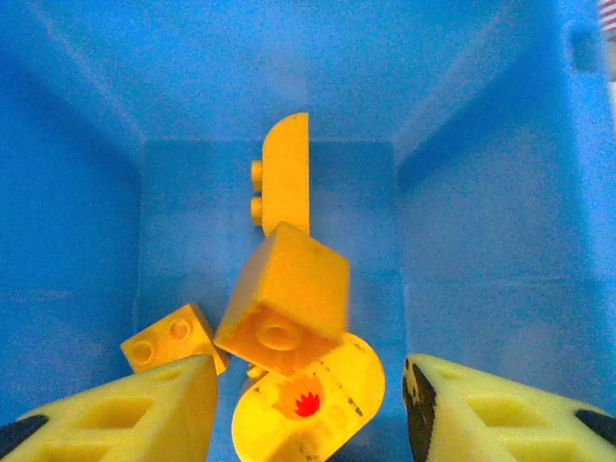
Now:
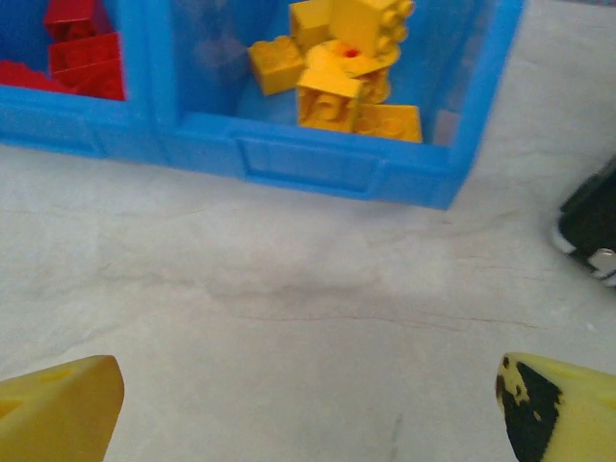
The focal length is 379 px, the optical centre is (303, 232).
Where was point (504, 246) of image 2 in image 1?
out of view
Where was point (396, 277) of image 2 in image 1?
out of view
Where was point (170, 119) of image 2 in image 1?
out of view
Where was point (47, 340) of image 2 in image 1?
out of view
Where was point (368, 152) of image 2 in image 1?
out of view
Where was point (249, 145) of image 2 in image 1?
out of view
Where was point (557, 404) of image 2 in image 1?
on the gripper
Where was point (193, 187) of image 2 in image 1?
out of view
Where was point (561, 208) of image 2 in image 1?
out of view
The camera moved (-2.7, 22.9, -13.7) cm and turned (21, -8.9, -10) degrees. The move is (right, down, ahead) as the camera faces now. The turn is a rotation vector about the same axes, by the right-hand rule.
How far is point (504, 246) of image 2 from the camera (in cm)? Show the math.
Same point in image 1: out of view, so can't triangulate
Depth by eye ≈ 21.4 cm
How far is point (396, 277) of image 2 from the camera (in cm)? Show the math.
Same point in image 1: out of view, so can't triangulate
Depth by eye ≈ 20.5 cm
